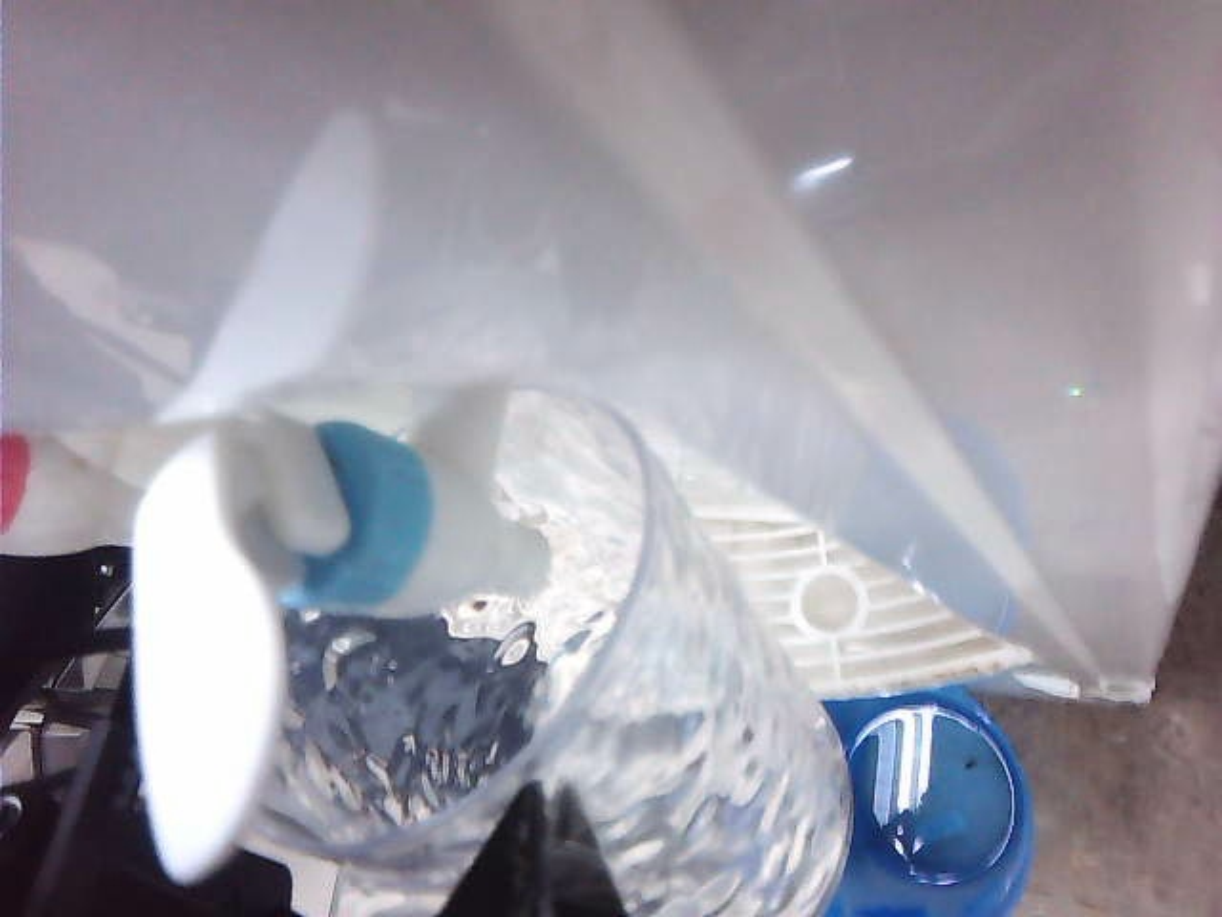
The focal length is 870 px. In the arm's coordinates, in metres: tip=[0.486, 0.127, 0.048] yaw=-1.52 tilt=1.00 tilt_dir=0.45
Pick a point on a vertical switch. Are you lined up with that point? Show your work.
Vertical switch: pixel (201, 669)
Spot straight below the gripper: (747, 787)
Gap right in the image ≈ -0.013 m
Gap up in the image ≈ 0.011 m
Image right, in the arm's axes = (cos(yaw), sin(yaw)) = (cos(-1.52), sin(-1.52)) = (0.051, -0.999)
Image up, in the arm's axes = (-sin(yaw), cos(yaw)) = (0.999, 0.051)
Move = gap right × image right + gap up × image up = -0.013 × (0.051, -0.999) + 0.011 × (0.999, 0.051) = (0.010, 0.014) m
Target = tip + move = (0.486, 0.127) + (0.010, 0.014) = (0.496, 0.141) m
Length of the move = √(0.010² + 0.014²) = 0.017 m
Lined up (within 0.02 m)? 0.017 < 0.02, so yes
